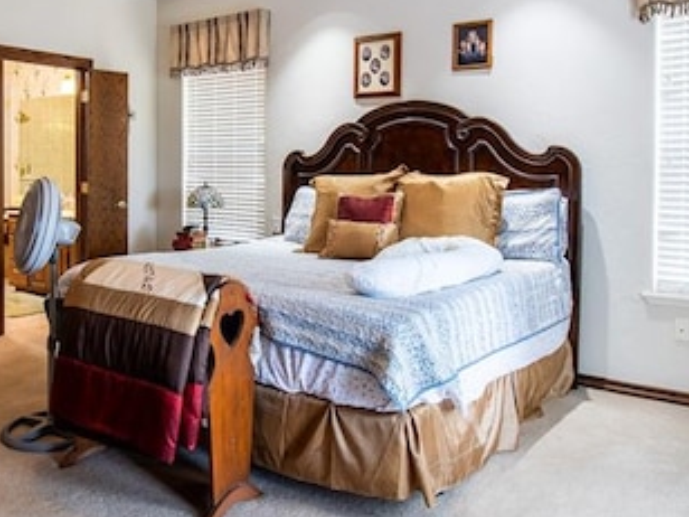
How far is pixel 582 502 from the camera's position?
293 cm

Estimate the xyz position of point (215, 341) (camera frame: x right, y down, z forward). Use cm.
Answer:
(-46, 29, 250)

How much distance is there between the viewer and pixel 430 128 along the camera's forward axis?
466 cm

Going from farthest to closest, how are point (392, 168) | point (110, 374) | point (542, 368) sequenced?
1. point (392, 168)
2. point (542, 368)
3. point (110, 374)

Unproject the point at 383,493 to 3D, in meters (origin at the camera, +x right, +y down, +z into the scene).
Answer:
(0.12, 0.81, 2.61)

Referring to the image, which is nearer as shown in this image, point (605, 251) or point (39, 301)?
point (605, 251)

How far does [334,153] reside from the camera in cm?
503

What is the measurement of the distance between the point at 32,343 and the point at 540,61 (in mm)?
3828

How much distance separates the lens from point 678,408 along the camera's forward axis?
4071mm

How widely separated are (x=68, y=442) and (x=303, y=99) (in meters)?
3.07

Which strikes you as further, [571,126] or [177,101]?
[177,101]

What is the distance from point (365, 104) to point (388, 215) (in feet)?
3.99

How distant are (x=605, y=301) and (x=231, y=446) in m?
2.53

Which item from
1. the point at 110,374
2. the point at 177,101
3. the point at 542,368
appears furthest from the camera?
the point at 177,101

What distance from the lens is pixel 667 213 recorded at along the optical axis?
411 cm

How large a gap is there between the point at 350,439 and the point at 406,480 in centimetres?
23

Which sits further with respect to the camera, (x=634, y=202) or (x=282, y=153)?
(x=282, y=153)

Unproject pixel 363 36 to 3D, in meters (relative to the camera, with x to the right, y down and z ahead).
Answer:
(0.12, -1.56, 4.91)

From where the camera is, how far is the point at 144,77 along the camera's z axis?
19.5 feet

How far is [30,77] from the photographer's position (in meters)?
6.95

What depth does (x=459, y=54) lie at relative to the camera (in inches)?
180

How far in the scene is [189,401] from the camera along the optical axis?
8.11 feet
